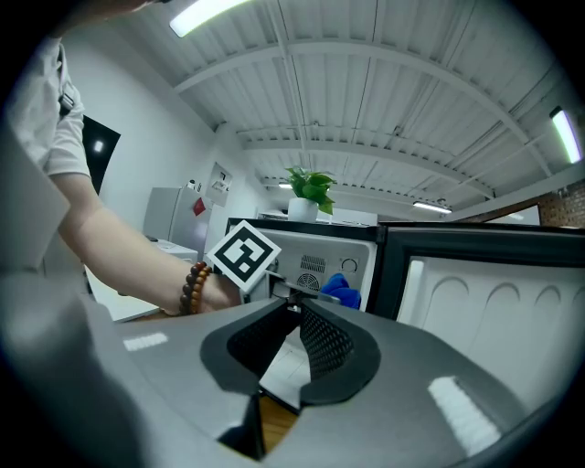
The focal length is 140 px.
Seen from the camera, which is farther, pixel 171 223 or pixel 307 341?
pixel 171 223

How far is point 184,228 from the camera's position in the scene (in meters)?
1.18

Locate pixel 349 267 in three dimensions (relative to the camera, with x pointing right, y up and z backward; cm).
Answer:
(16.7, -11.1, -39.7)

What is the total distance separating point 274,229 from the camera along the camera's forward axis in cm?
30.0

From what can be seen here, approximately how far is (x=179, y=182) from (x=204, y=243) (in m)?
0.90

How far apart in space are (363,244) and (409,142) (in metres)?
2.55

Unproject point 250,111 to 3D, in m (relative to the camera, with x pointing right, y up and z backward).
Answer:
(-0.665, 1.805, -1.666)

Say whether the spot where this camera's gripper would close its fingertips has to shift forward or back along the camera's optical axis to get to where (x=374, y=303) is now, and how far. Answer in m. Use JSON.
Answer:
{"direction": "forward", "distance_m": 0.033}

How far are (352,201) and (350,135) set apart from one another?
2155mm

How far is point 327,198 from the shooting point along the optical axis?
40.4 centimetres

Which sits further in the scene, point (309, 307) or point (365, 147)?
point (365, 147)

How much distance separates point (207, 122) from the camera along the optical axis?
1.67m

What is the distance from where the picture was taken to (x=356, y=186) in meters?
3.49

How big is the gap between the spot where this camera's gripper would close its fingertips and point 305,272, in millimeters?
374

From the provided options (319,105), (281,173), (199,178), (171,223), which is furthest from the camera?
(281,173)

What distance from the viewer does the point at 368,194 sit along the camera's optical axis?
3454 millimetres

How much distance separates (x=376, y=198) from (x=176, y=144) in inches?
174.79

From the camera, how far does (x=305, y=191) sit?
376 mm

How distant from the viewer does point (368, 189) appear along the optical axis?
3450mm

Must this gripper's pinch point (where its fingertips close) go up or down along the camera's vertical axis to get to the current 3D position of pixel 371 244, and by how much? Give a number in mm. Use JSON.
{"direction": "up", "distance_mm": 32}

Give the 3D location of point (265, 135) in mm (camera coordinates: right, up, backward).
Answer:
(-536, 1748, -2224)

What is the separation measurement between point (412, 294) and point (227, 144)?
2819 mm

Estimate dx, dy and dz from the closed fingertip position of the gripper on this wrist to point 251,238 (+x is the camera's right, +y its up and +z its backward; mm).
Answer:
(-46, 44, -61)

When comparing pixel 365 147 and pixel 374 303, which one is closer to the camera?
pixel 374 303

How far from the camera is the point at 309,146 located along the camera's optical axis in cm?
215.8

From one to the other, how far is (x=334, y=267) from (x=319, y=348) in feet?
1.19

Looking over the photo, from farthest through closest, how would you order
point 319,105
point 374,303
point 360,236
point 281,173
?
point 281,173
point 319,105
point 360,236
point 374,303
